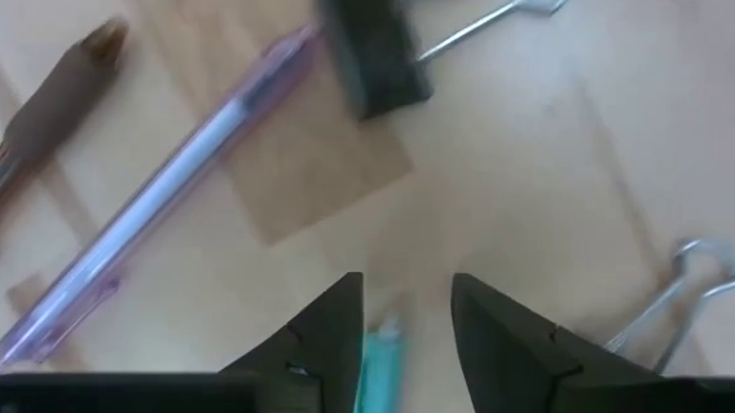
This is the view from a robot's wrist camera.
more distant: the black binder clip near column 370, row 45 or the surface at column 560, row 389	the black binder clip near column 370, row 45
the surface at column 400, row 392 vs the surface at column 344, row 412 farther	the surface at column 400, row 392
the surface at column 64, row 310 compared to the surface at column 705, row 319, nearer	the surface at column 705, row 319
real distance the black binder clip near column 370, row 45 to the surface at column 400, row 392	0.092 meters
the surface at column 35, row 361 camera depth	0.133 meters
